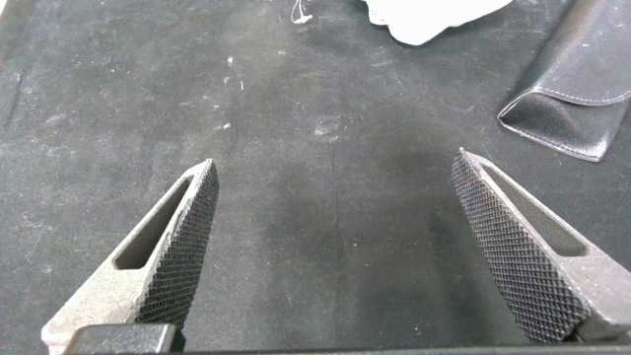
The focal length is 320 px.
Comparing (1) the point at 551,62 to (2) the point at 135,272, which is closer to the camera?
(2) the point at 135,272

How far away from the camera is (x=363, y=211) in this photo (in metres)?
0.202

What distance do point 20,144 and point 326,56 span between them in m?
0.234

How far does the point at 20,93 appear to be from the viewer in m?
0.244

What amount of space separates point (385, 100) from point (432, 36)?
0.071 metres

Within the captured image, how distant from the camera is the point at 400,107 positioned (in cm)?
23.4

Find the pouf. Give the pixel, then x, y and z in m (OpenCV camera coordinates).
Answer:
(433, 15), at (0.097, -0.126, 0.248)

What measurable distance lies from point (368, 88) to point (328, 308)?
15.8 centimetres

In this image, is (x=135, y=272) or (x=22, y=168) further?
(x=22, y=168)

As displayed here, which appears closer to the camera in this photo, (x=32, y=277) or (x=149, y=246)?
(x=149, y=246)

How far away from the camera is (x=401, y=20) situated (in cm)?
25.3

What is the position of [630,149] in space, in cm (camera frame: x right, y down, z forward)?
(22.3, -1.9, 21.9)

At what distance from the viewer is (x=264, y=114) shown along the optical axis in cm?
23.2

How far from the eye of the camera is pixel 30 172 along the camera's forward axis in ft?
0.709

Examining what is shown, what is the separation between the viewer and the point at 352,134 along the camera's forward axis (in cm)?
22.4

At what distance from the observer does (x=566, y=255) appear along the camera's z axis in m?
0.078

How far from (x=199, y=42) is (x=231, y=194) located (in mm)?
140

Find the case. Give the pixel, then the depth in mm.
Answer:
(578, 94), 198 mm

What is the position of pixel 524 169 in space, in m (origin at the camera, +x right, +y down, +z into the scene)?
(0.144, -0.005, 0.212)
